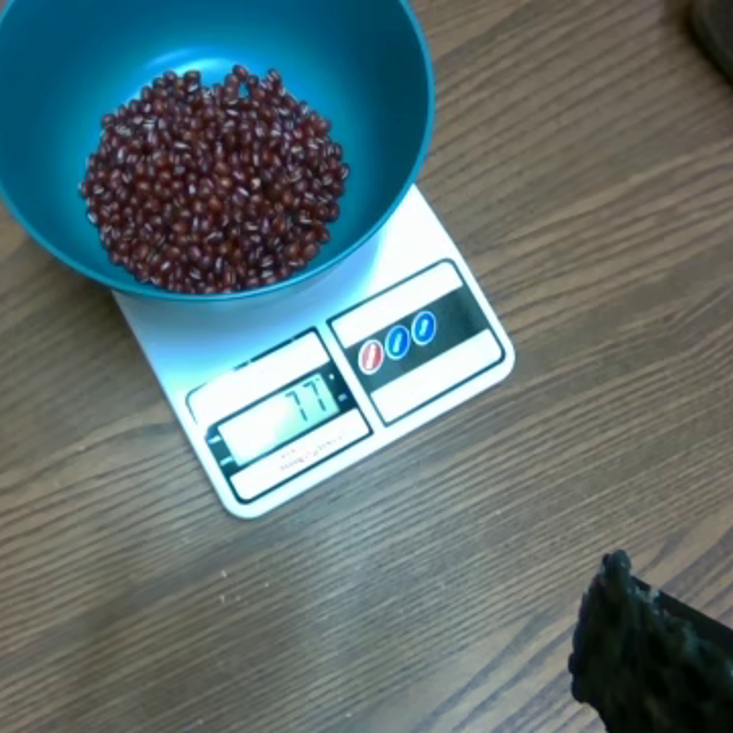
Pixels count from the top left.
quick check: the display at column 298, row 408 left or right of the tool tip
I'd say right.
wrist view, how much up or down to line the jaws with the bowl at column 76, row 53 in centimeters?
You need 6.9 centimetres up.
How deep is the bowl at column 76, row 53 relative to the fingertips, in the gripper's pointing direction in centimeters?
24.2 centimetres more.
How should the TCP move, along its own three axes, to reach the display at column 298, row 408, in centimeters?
It's 1.0 centimetres right, 7.6 centimetres down and 19.0 centimetres forward in the gripper's frame.
